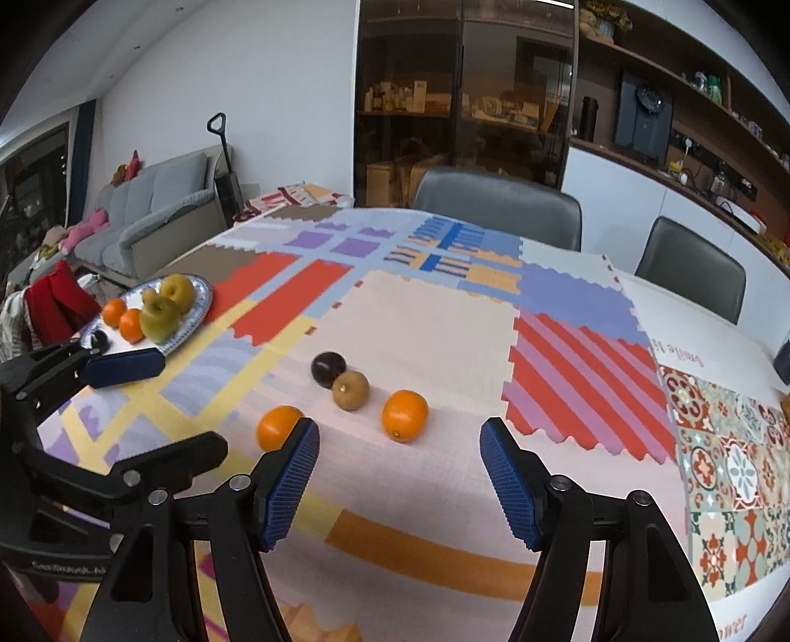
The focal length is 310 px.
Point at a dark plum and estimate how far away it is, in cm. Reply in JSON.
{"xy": [327, 368], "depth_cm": 22.4}
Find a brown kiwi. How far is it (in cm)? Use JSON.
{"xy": [351, 390], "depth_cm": 20.6}
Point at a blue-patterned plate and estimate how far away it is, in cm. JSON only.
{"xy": [201, 301], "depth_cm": 30.2}
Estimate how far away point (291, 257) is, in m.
0.41
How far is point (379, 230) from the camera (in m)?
0.50
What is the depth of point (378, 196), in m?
1.26
